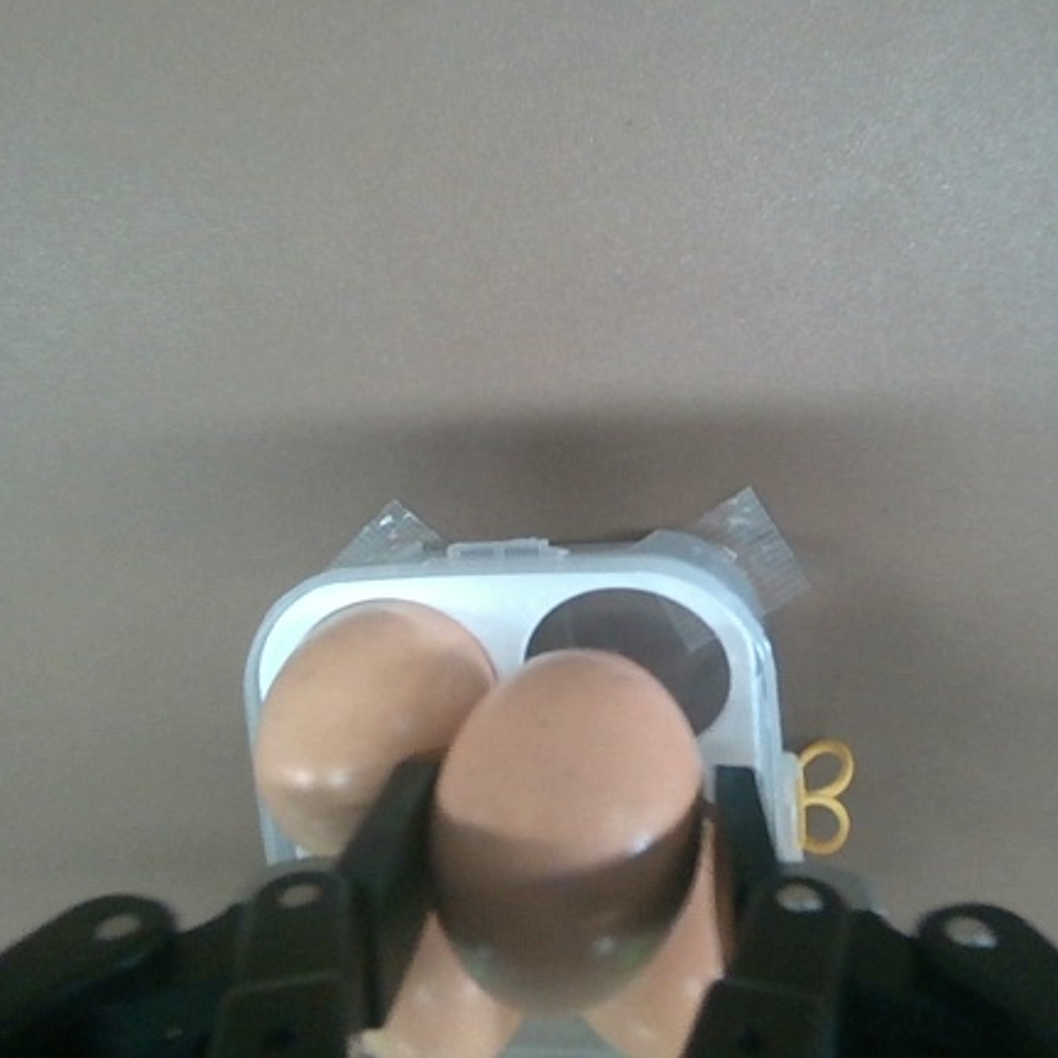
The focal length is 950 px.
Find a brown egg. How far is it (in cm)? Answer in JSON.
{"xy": [569, 789], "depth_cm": 13.1}
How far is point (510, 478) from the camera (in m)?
0.209
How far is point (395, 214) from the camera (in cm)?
20.3
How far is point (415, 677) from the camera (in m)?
0.159
